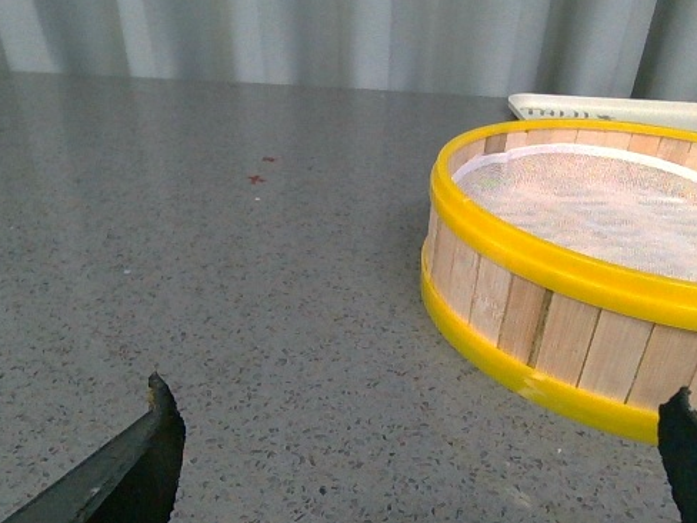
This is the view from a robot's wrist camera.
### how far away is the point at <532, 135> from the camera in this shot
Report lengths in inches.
14.0in

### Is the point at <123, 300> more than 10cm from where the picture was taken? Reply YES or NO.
YES

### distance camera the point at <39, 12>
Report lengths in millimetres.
712mm

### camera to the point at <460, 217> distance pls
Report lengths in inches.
9.2in

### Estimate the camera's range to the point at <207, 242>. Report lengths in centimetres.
34.4cm

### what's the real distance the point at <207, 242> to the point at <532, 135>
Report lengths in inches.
8.2in

